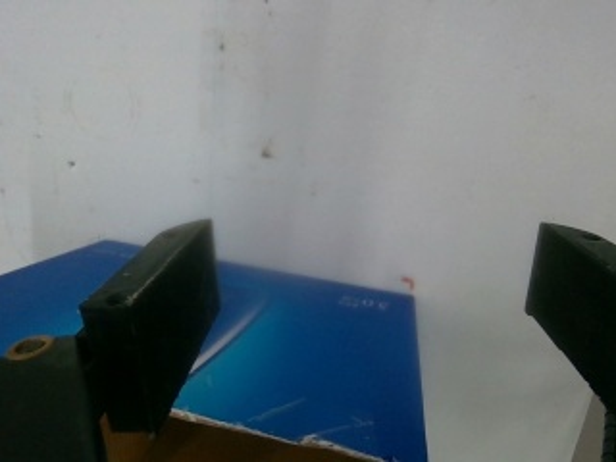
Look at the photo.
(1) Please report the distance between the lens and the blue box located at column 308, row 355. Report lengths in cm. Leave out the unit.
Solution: 20.8
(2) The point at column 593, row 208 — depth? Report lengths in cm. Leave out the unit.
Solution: 26.1
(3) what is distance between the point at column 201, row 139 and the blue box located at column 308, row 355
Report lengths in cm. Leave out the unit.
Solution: 17.6
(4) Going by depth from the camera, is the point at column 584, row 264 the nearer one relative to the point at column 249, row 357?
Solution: Yes
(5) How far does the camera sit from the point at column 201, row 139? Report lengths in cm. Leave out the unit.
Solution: 30.2
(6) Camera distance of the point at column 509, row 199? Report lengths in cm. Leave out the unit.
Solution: 27.0
